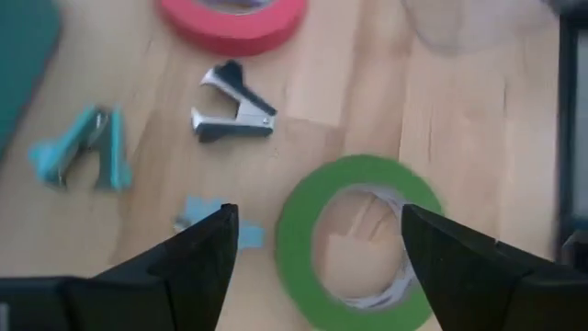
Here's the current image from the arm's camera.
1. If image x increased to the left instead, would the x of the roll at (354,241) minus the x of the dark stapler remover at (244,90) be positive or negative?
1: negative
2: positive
1
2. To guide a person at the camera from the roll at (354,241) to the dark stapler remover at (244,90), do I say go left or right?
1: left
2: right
1
